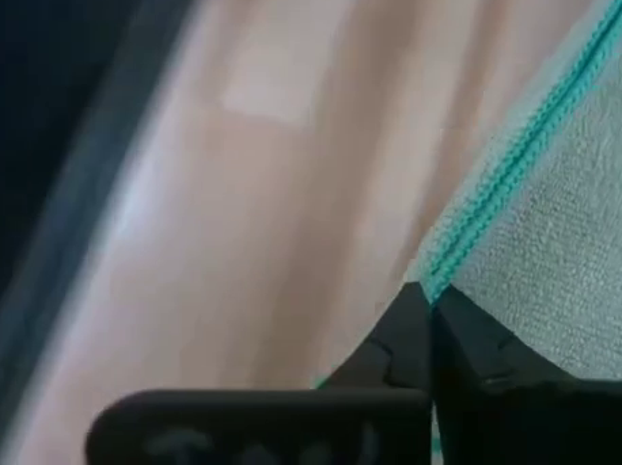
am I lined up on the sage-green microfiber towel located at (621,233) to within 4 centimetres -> No
